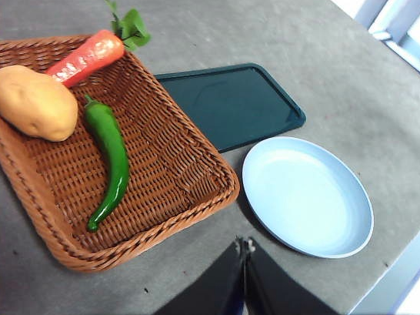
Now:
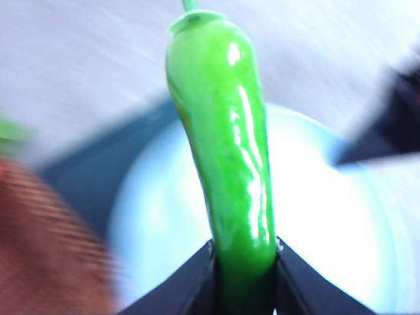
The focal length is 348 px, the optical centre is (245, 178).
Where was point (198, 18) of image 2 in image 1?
moved
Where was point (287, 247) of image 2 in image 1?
on the gripper
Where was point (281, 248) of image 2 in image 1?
on the gripper
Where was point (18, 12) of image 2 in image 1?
out of view
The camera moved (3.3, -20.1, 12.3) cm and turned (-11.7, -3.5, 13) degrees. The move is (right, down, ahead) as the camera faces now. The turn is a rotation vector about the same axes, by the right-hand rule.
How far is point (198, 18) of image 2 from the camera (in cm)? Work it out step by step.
Match in image 1: it moved, so can't triangulate
Estimated depth: about 10.7 cm
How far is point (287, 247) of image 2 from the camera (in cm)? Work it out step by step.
Match in image 1: it moves with the camera, so can't triangulate
Estimated depth: about 11.9 cm
